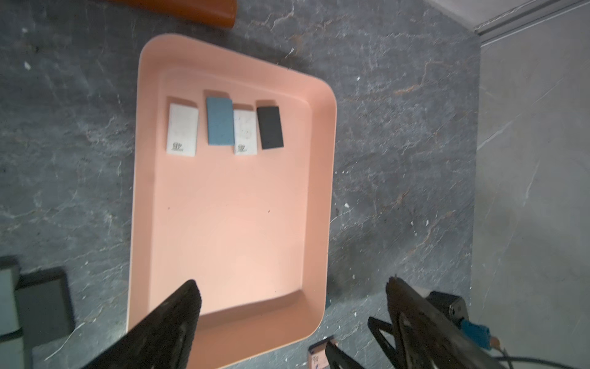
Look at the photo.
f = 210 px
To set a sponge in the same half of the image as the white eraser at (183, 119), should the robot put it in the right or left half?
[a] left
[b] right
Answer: a
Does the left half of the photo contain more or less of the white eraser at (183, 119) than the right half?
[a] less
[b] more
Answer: b
